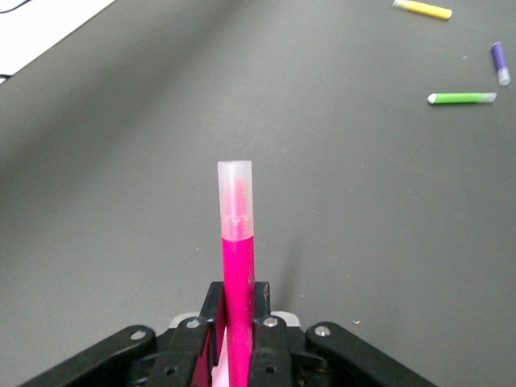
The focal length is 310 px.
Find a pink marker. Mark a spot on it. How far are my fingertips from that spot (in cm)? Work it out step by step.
Where the fingertips would meet: at (240, 315), depth ≈ 16.4 cm
Pink marker: at (235, 181), depth ≈ 14.4 cm
Ahead = object depth - fingertip depth = 14.4 - 16.4 = -2.0 cm
Right of the fingertips ≈ -0.1 cm
Down from the fingertips ≈ -7.0 cm
Total distance = sqrt(ahead^2 + right^2 + down^2) = sqrt((-2.0)^2 + (-0.1)^2 + (-7.0)^2) = 7.3 cm
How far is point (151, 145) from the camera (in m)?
0.417
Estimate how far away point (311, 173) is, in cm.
42.3
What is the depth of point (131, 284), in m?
0.319
